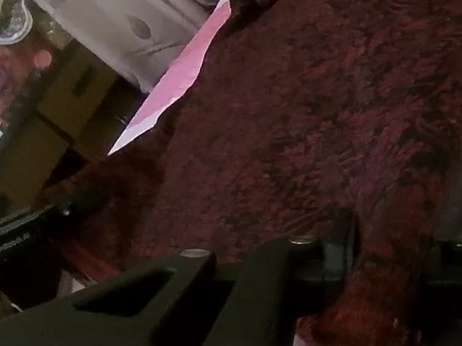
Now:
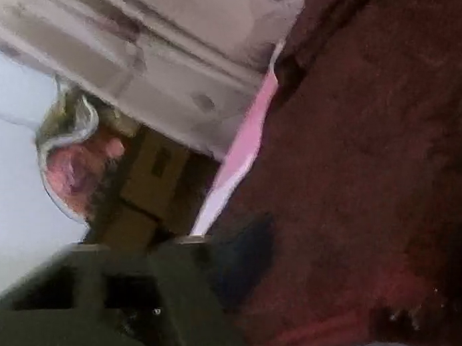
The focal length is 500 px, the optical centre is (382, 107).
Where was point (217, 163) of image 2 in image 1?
[142, 94]
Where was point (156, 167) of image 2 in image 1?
[78, 86]
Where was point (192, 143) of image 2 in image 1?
[120, 69]
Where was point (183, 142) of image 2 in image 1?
[112, 66]
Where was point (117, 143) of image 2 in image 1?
[45, 53]
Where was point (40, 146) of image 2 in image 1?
out of view
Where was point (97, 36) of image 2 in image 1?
out of view
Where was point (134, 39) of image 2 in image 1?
out of view
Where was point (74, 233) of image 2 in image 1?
out of view
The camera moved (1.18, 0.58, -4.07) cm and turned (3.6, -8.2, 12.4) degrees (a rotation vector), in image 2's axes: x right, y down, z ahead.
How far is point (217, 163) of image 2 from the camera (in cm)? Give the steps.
Same point in image 1: (142, 94)
Lens distortion: too large to triangulate
Depth ≈ 137.0 cm
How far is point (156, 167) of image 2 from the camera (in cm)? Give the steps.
Same point in image 1: (78, 86)
Lens distortion: too large to triangulate
Depth ≈ 128.9 cm
